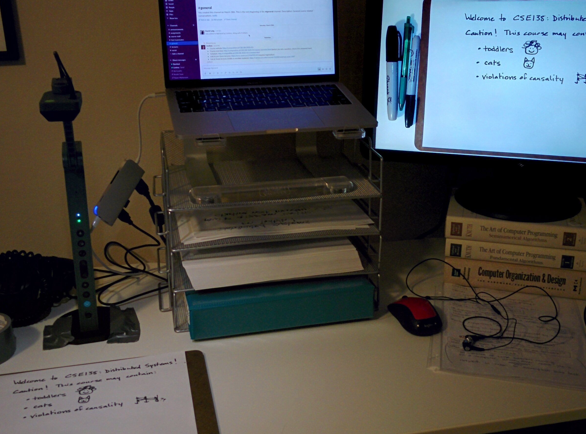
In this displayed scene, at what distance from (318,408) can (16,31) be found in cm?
82

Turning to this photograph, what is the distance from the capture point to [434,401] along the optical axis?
82cm

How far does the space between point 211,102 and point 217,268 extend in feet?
0.87

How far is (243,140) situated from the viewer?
1.21m

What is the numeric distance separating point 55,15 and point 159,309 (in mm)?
550

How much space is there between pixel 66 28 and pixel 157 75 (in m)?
0.18

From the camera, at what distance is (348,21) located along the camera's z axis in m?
1.18

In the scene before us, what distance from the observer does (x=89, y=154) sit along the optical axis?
1.16m

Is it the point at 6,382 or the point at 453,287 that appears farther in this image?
the point at 453,287

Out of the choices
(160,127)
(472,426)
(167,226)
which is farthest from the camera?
(160,127)

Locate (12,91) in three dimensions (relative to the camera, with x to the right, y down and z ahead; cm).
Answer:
(-51, -23, 108)

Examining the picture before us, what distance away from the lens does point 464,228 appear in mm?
1062

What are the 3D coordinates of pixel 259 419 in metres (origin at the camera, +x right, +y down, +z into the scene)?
(-0.04, 0.26, 0.79)

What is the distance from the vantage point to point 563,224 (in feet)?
3.37

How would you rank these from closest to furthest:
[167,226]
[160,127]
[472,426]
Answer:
[472,426] → [167,226] → [160,127]

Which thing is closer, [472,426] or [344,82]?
[472,426]

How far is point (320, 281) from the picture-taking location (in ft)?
3.24

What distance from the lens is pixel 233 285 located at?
36.8 inches

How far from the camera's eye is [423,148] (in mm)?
1106

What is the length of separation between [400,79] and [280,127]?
0.32 m

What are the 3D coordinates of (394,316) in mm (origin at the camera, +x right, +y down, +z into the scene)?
(172, 168, 1014)

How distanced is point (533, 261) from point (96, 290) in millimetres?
792

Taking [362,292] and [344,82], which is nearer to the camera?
[362,292]
